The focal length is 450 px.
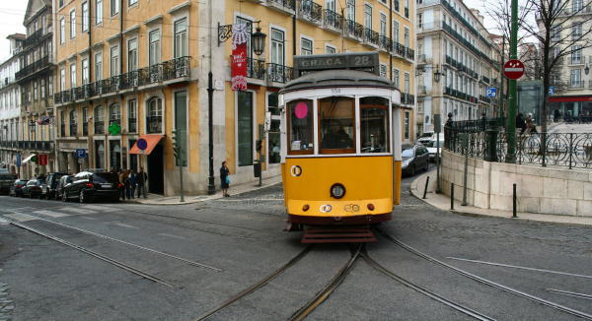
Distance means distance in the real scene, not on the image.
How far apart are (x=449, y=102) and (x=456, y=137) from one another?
38.0 m

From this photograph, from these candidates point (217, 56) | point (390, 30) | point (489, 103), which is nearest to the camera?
point (217, 56)

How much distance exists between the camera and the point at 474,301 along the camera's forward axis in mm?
5508

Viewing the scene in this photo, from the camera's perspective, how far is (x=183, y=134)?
73.2 feet

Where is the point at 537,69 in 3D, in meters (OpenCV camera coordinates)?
(13.87, -5.25, 26.00)

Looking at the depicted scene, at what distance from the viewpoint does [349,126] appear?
836cm

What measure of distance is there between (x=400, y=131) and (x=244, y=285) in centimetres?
451

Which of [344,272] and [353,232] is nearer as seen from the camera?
[344,272]

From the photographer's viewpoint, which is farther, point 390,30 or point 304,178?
point 390,30

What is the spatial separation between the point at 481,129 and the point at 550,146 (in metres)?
2.19

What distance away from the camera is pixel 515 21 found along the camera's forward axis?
486 inches

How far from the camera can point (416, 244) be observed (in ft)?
28.7

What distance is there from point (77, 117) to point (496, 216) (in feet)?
105

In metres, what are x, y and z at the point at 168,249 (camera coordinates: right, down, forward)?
(-2.52, 1.76, 8.93)

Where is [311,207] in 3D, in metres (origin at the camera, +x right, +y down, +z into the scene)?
(0.28, 0.86, 8.34)

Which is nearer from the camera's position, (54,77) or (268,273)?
(268,273)

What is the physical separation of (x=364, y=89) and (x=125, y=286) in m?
5.20

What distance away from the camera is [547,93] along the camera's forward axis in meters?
17.2

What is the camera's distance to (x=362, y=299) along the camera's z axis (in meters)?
5.62

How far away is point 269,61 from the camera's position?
2398 cm

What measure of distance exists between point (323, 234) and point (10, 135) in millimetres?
57999

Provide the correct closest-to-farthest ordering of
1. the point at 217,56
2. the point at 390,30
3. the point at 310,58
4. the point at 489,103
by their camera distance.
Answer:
the point at 310,58 < the point at 217,56 < the point at 390,30 < the point at 489,103

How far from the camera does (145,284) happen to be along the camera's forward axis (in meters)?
6.59
